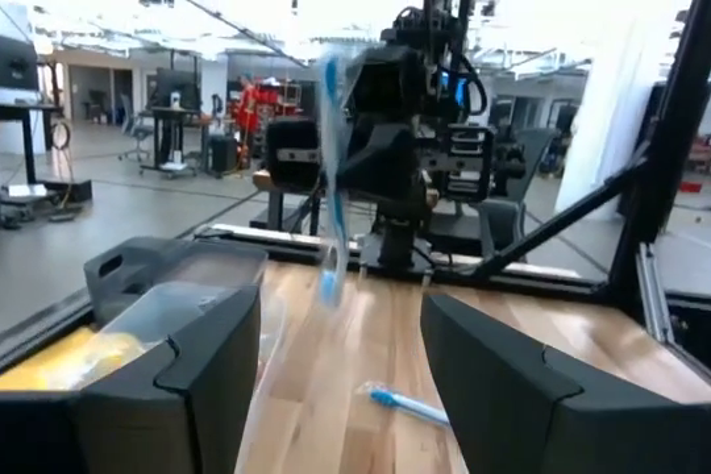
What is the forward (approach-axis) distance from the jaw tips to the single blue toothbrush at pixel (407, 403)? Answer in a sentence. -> Along where the gripper points, the separation between its tips and the single blue toothbrush at pixel (407, 403) is 9.1 inches.
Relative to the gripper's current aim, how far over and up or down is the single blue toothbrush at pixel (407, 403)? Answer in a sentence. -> The horizontal and vertical correction to target the single blue toothbrush at pixel (407, 403) is 3.5 inches right and 9.0 inches down.
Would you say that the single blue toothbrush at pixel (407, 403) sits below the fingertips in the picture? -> Yes.
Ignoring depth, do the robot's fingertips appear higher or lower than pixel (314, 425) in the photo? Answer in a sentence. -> The robot's fingertips are higher in the photo.
